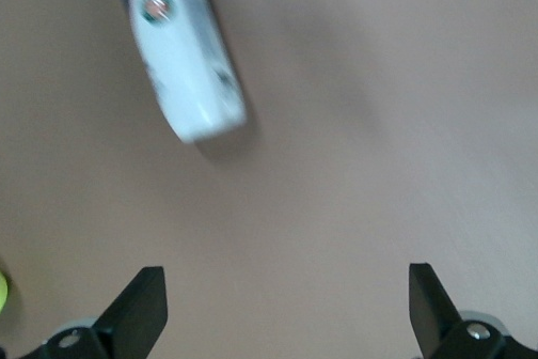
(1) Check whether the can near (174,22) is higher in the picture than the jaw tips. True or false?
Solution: True.
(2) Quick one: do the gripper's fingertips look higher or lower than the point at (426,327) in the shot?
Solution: Higher.
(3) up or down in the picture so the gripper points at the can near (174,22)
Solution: Up.
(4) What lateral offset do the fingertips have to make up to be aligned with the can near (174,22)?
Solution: Left 10.8 cm.
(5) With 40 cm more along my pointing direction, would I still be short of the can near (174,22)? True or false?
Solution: False.
